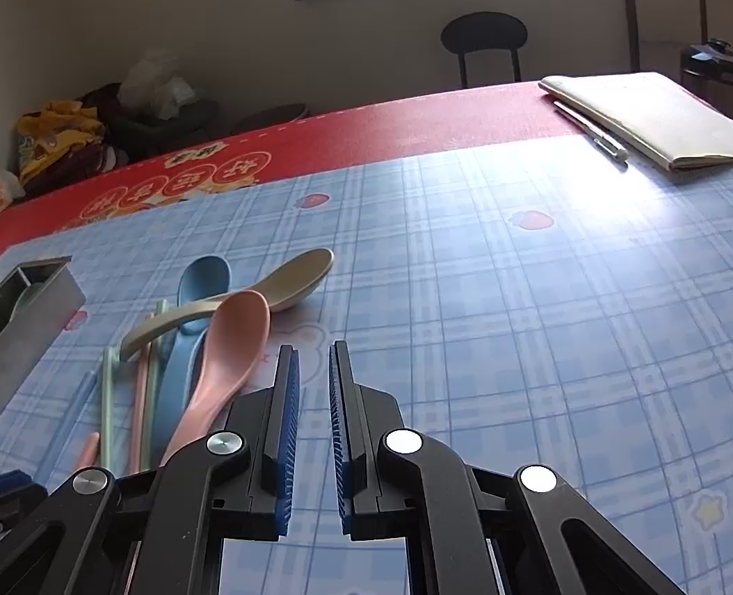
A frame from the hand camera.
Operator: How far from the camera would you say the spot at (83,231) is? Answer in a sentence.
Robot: From where the picture was taken, the spot at (83,231) is about 0.43 m away.
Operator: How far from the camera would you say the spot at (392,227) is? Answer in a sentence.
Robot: From where the picture was taken, the spot at (392,227) is about 0.30 m away.
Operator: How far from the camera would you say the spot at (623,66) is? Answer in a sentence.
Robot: From where the picture was taken, the spot at (623,66) is about 1.05 m away.
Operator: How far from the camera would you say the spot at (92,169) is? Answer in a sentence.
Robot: From where the picture was taken, the spot at (92,169) is about 0.80 m away.
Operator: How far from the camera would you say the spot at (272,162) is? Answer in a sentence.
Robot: From where the picture was taken, the spot at (272,162) is about 0.45 m away.
